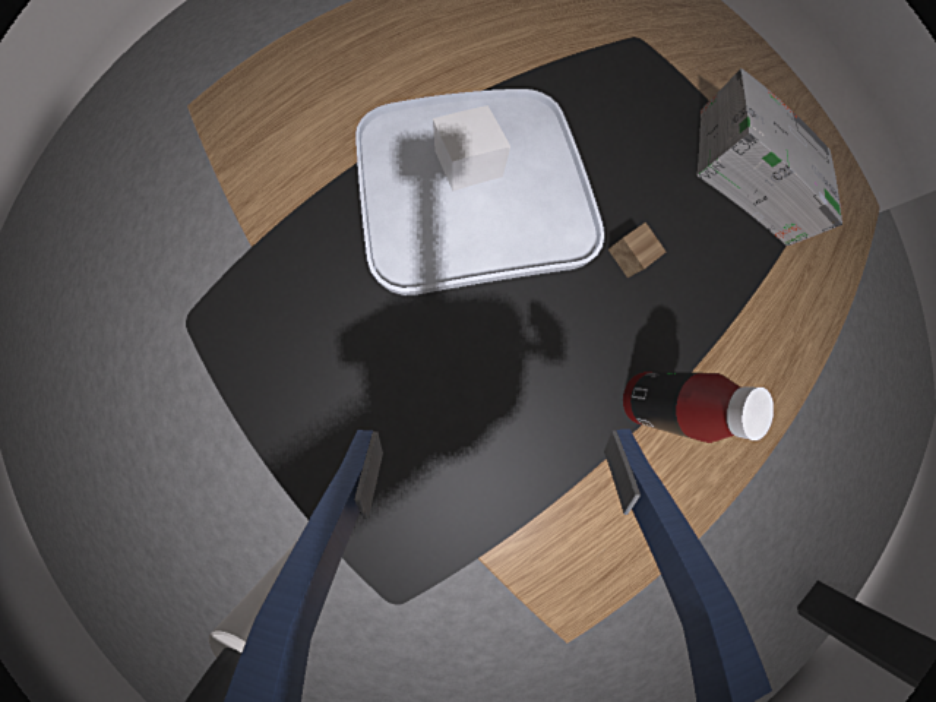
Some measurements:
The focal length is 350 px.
Q: Which is closest to the pincers, the bottle seen at x=698, y=405 or the block seen at x=470, y=146?
A: bottle
Q: Check whether the block seen at x=636, y=250 sits less than 10 centimetres away from the jaw tips.
A: Nope.
Q: Is the tool tip left of the box seen at x=768, y=161?
A: Yep.
Q: To grab point x=398, y=265, do I steer left or right?
A: left
Q: Please estimate how far the tray seen at x=476, y=218 lies ahead of the gripper tips along its pointing axis. In centimetres, please. Digits only.
A: 21.1
Q: To center the gripper on point x=511, y=285, go left or right?
A: right
Q: Point x=509, y=106, relative to the gripper: left side or right side?
A: right
Q: Estimate the left/right move needed to align the gripper with the tray seen at x=476, y=218. In centimetres, please. Digits only. Use signs: + is right.
A: -0.6
